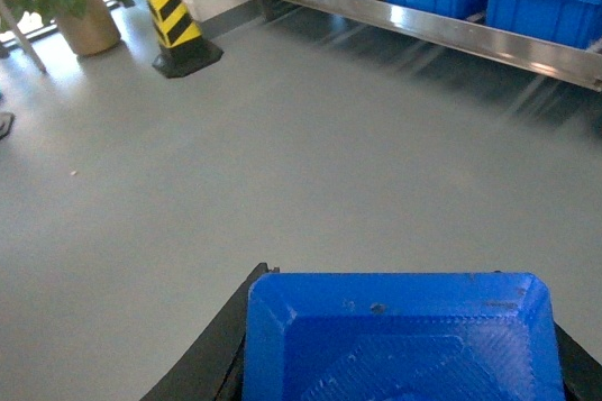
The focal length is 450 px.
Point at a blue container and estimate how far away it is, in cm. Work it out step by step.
Position in the image: (364, 348)
Opposite edges: (245, 349), (556, 349)
Apparent size = 556 - 245 = 311 px
Physical size ~ 4.6 cm
Depth = focal length * physical size / apparent size = 450 * 4.6 / 311 = 6.7 cm
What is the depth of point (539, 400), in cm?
6.2
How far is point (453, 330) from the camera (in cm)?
6.5
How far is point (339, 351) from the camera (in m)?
0.06
